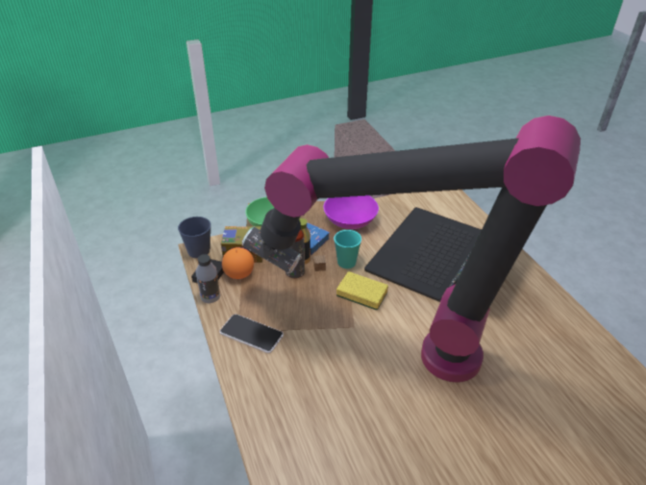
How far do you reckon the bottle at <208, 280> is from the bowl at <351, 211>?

0.5 metres

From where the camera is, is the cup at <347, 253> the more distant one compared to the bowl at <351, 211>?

no

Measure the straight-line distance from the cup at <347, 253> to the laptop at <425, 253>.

0.2 metres

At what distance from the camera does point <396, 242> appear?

1.6 metres

